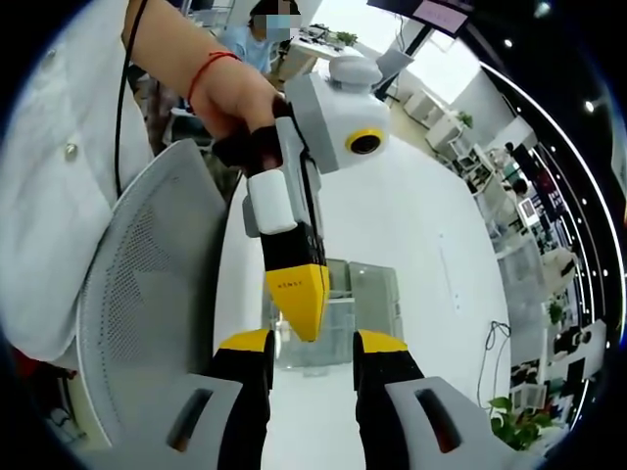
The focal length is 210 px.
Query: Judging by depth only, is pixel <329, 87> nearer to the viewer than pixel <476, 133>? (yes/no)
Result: Yes
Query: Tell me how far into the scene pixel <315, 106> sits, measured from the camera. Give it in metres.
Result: 0.103 meters
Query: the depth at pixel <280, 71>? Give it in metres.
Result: 2.033 meters
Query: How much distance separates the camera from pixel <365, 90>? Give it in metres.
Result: 0.108 meters
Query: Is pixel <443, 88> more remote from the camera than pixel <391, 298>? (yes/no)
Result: Yes
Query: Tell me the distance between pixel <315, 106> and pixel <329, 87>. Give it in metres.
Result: 0.020 meters
